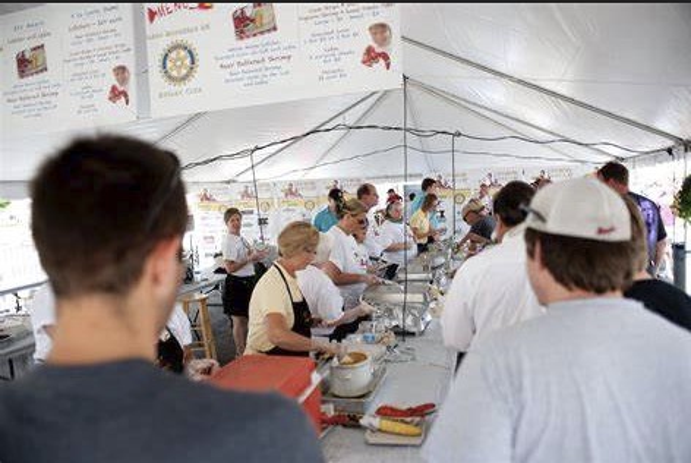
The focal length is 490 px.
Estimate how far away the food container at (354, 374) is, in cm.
178.3
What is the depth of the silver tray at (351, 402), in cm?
173.5
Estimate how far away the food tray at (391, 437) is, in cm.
155.1
